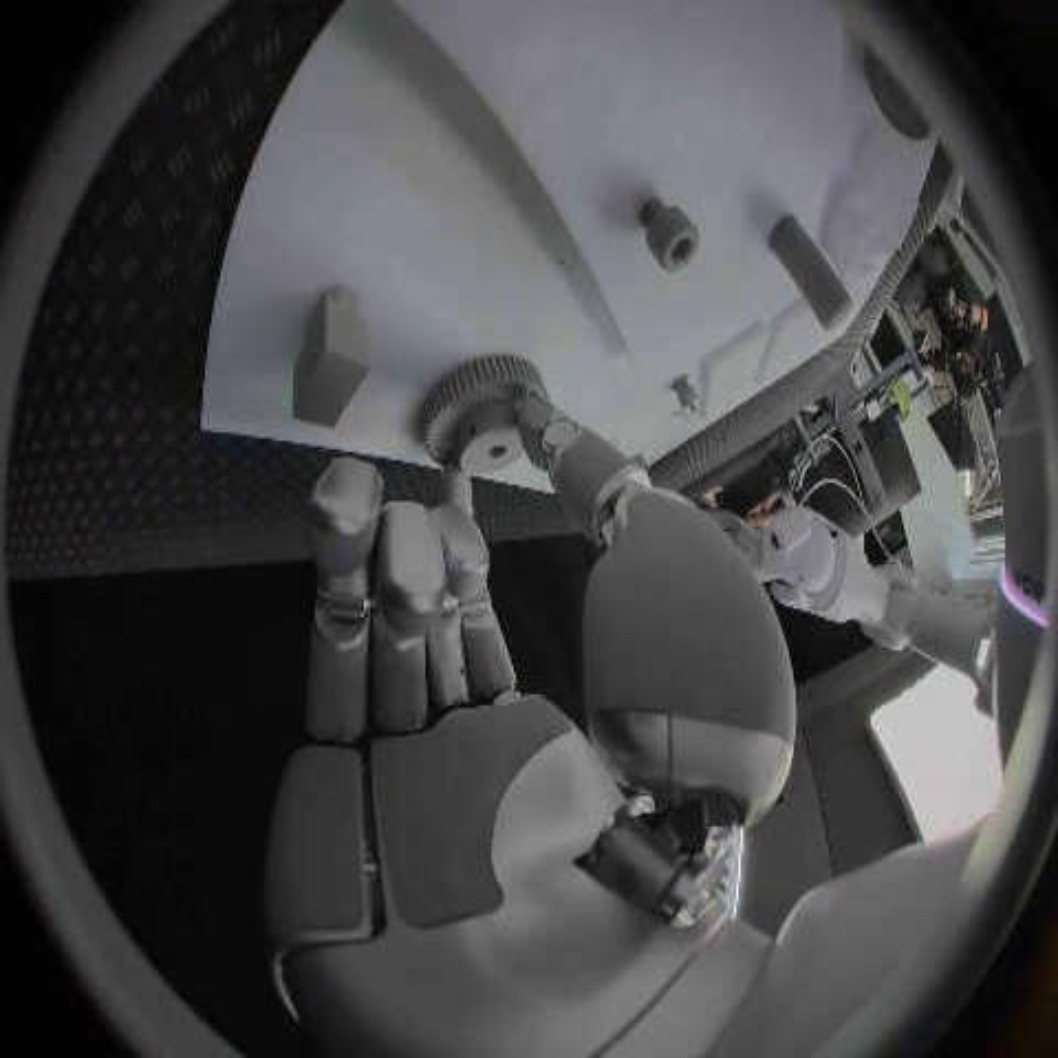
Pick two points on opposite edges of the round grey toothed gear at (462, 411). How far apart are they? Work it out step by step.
Actual span ≈ 5.1 cm
Endpoints: (424, 439), (529, 363)
Span in the image = √((529 - 424)² + (439 - 363)²) = 130 px
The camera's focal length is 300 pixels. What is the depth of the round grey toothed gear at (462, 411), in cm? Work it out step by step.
Distance from the camera = focal length × actual span / span in the image = 300 × 5.1 / 130 = 11.8 cm
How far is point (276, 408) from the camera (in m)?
0.080
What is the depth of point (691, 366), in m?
0.171
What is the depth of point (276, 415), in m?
0.083
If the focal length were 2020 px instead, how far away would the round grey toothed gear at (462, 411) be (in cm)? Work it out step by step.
Distance from the camera = focal length × actual span / span in the image = 2020 × 5.1 / 130 = 79.2 cm
